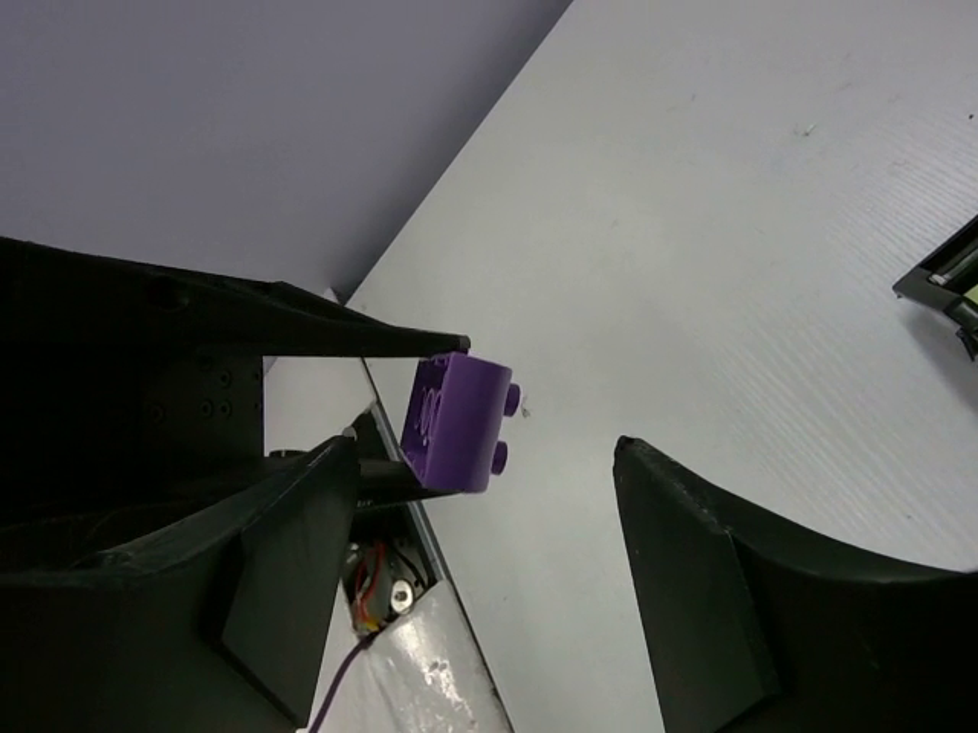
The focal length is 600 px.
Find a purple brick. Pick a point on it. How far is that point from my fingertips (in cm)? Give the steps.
Where the fingertips would meet: pixel (483, 448), depth ≈ 14.9 cm
Purple brick: pixel (463, 393), depth ≈ 14.0 cm
Ahead = object depth - fingertip depth = 14.0 - 14.9 = -0.9 cm
Right of the fingertips ≈ -0.5 cm
Down from the fingertips ≈ -1.4 cm
Straight-line distance = √(ahead² + right² + down²) = √((-0.9)² + (-0.5)² + (-1.4)²) = 1.7 cm
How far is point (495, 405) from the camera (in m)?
0.142
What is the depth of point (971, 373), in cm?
29.6
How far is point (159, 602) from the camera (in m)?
0.063
